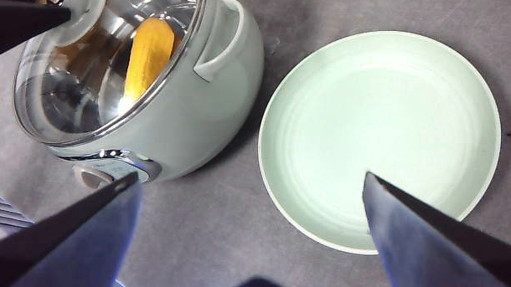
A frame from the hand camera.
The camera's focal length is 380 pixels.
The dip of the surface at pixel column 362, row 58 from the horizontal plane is 36°.
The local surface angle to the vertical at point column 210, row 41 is 21°.
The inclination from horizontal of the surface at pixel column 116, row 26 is 80°.
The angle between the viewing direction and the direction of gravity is 34°.
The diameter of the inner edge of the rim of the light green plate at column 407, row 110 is 189 millimetres.
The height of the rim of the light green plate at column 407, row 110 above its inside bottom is 22 millimetres.
